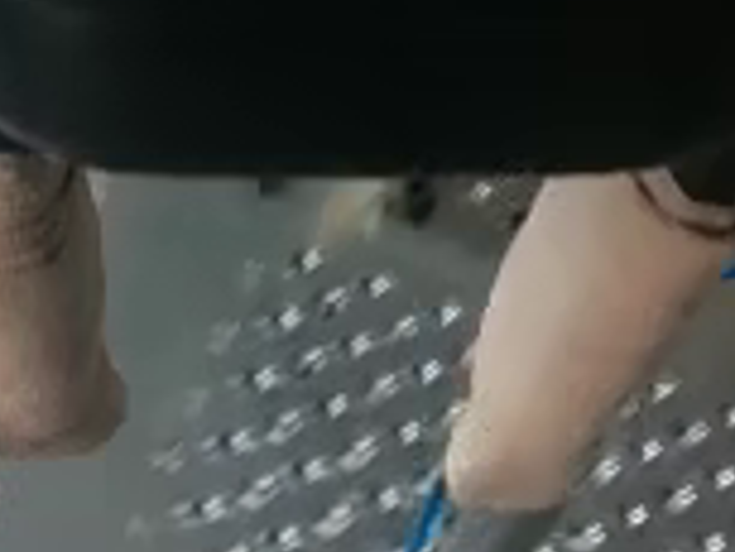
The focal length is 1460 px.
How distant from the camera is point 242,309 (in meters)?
0.389

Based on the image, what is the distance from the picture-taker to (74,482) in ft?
1.147

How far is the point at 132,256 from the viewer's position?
15.39 inches

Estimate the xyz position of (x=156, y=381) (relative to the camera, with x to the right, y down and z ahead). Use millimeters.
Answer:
(-54, 27, 370)

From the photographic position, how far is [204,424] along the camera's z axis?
36.6 centimetres

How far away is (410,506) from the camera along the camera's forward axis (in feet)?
1.198

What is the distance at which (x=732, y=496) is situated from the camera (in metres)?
0.385

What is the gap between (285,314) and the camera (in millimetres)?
391

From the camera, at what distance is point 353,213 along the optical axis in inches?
16.29

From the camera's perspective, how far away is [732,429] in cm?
39.7
